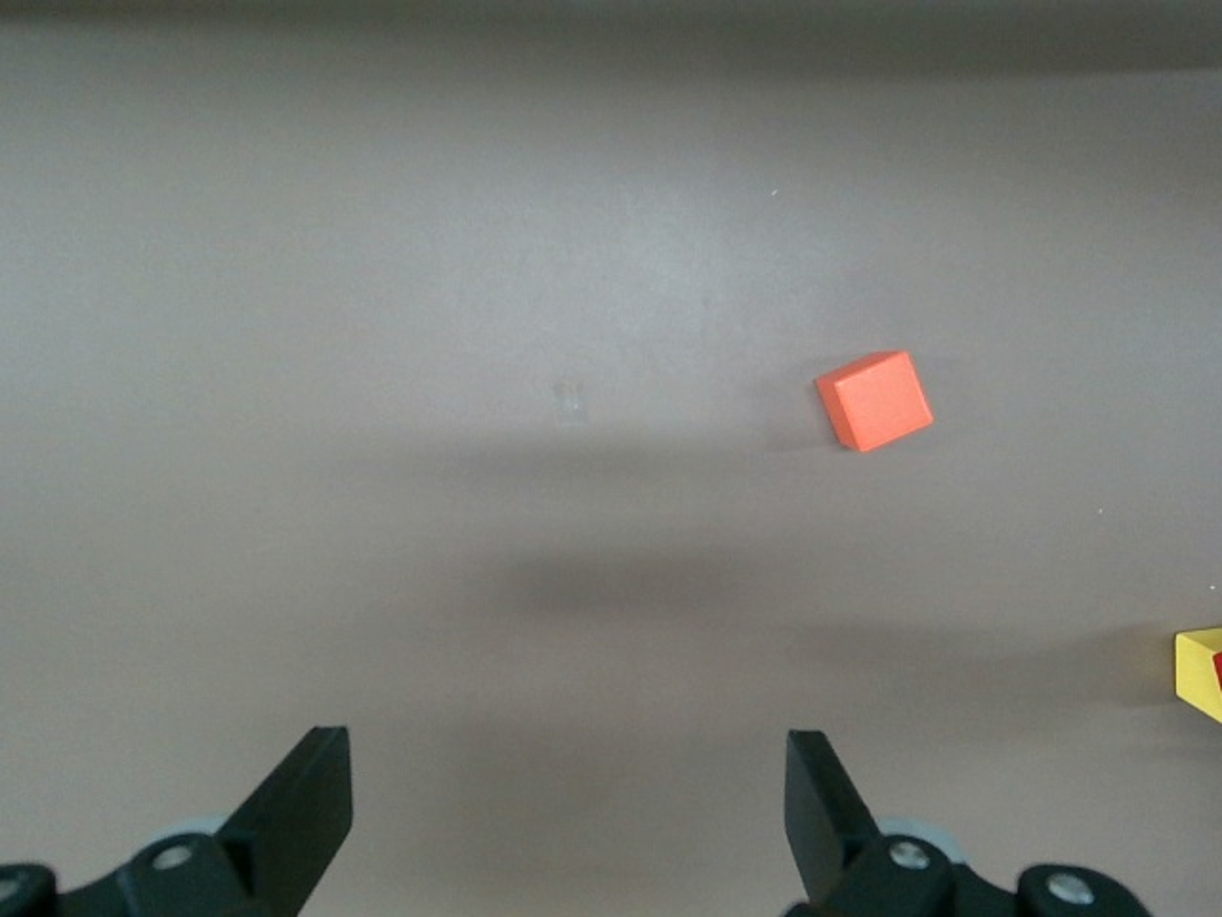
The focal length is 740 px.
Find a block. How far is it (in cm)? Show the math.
Location: (871, 396)
Edges: (831, 418), (918, 383)
Apparent span = sqrt((918 - 831)^2 + (418 - 383)^2) = 94 px
Actual span: about 5.6 cm
Depth = focal length * actual span / apparent span = 740 * 5.6 / 94 = 44.1 cm
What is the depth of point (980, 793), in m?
0.55
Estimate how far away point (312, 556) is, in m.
0.53
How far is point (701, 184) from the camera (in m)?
0.49
